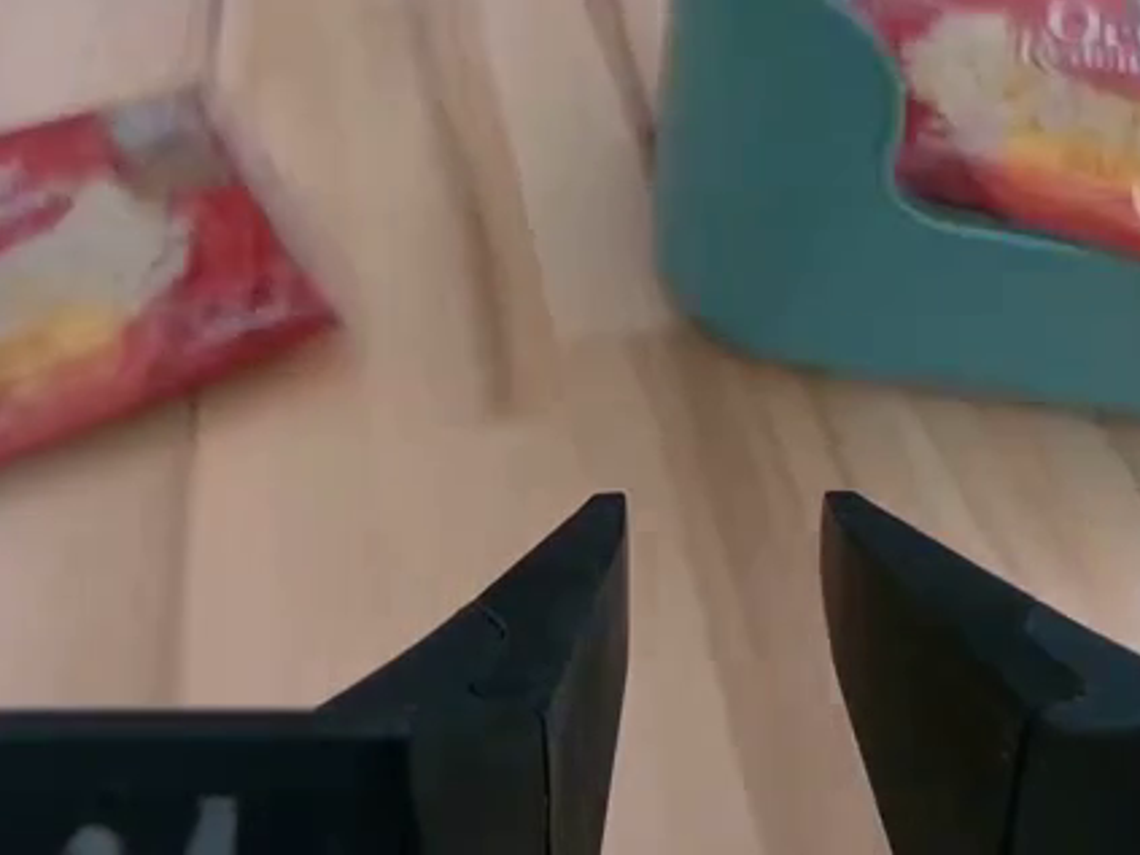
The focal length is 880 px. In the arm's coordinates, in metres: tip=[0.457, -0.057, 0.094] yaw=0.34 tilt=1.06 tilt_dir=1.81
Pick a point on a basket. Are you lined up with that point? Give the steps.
Basket: at (982, 311)
Where the gripper would land if lowered straight down: (620, 756)
Offset right in the image ≈ 0.085 m
Offset up in the image ≈ 0.100 m
Image right, in the arm's axes = (cos(yaw), sin(yaw)) = (cos(0.34), sin(0.34)) = (0.943, 0.333)
Image up, in the arm's axes = (-sin(yaw), cos(yaw)) = (-0.333, 0.943)
Move = offset right × image right + offset up × image up = 0.085 × (0.943, 0.333) + 0.100 × (-0.333, 0.943) = (0.047, 0.123) m
New position = tip + move = (0.457, -0.057) + (0.047, 0.123) = (0.504, 0.066) m
Distance to move = √(0.047² + 0.123²) = 0.132 m
Lined up (within 0.02 m)? 0.132 ≥ 0.02, so no
